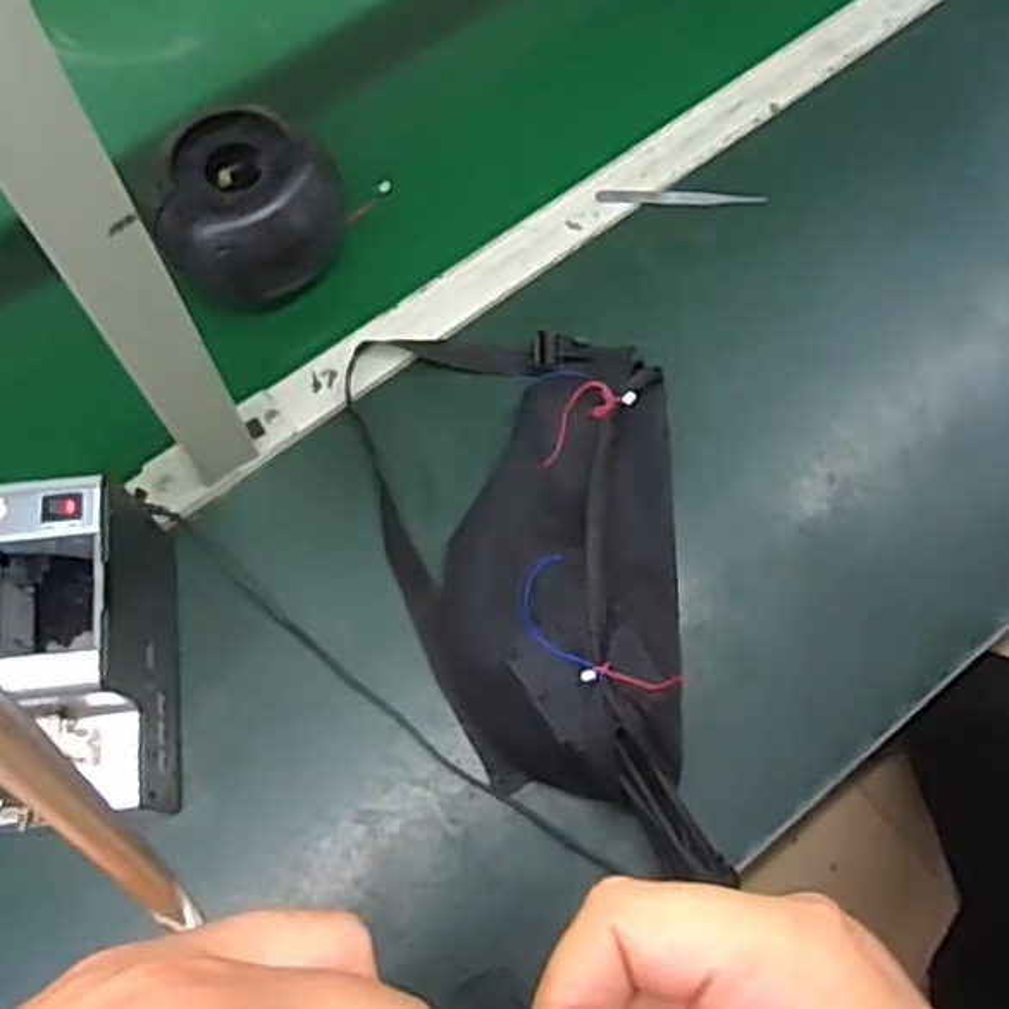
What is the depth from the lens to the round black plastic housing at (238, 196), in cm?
73.1
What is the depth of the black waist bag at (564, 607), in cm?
67.2
